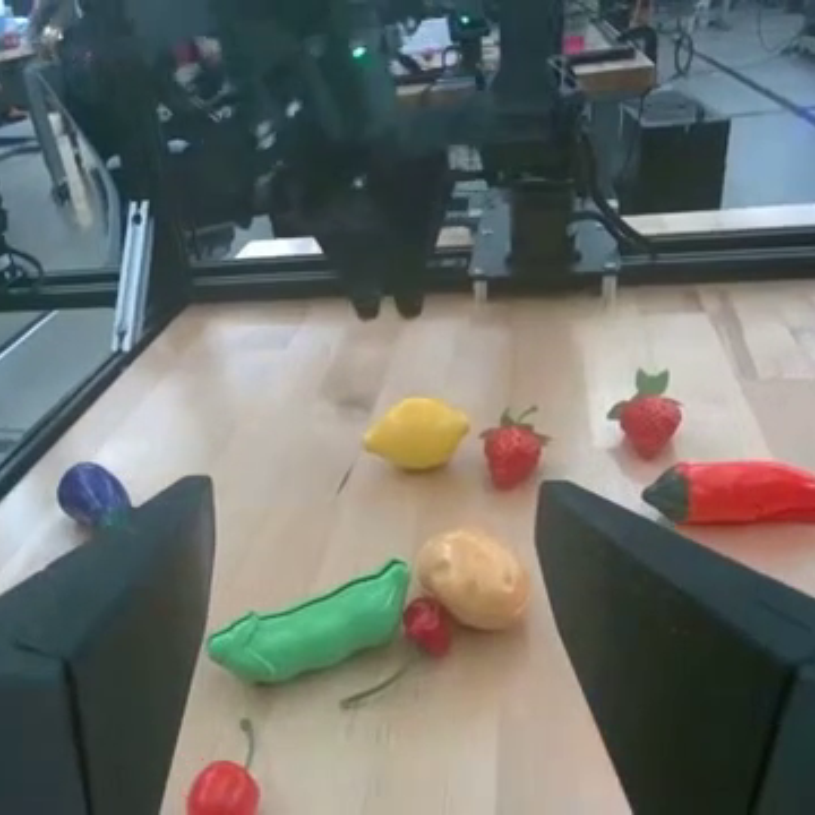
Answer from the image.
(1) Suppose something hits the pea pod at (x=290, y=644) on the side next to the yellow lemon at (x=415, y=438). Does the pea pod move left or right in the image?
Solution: left
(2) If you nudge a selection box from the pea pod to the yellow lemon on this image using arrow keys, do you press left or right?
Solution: right
